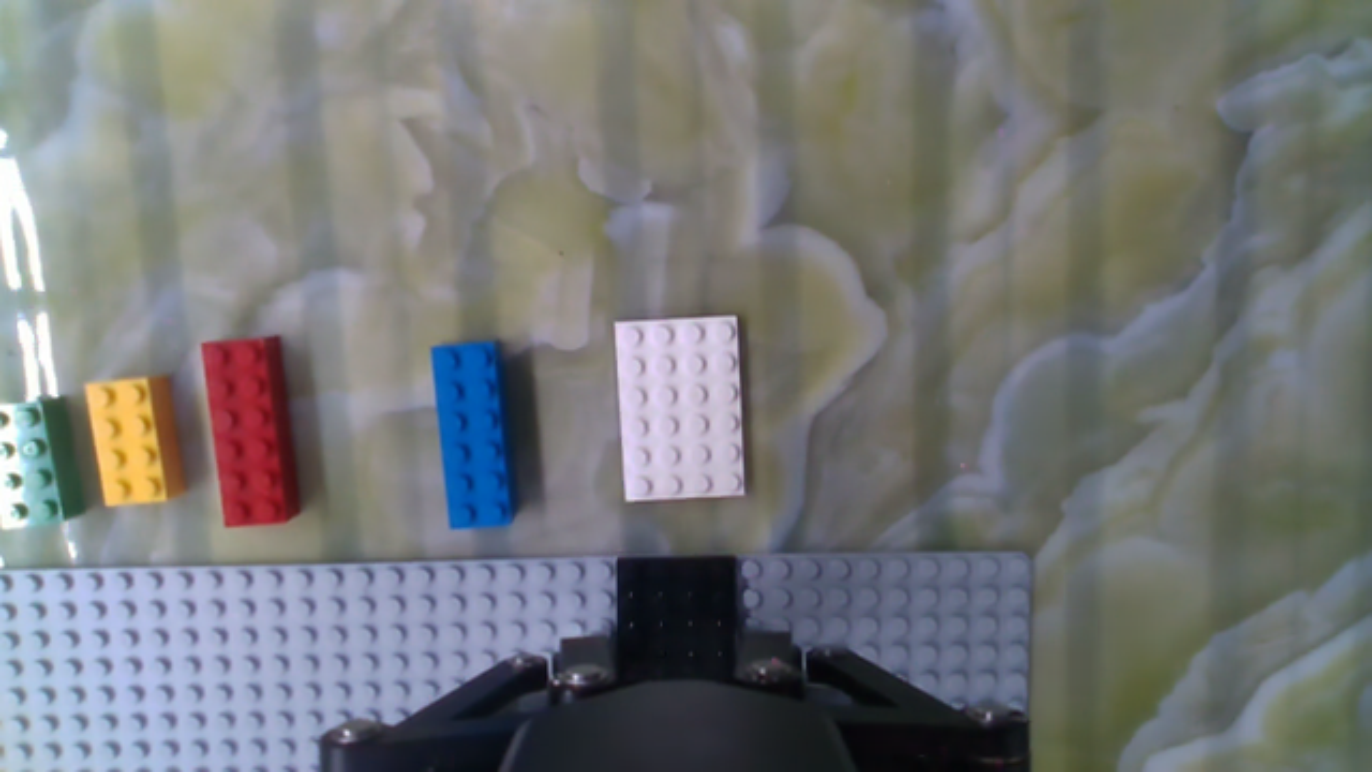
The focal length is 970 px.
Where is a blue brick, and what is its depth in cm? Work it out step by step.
Location: (468, 374)
Opposite edges: (465, 343), (484, 526)
Apparent size = √((484 − 465)² + (526 − 343)²) = 184 px
Real size ≈ 4.7 cm
Distance from the camera = focal length × real size / apparent size = 970 × 4.7 / 184 = 24.8 cm
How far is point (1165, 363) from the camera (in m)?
0.259
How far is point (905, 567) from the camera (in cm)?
26.3
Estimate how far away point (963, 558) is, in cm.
26.3
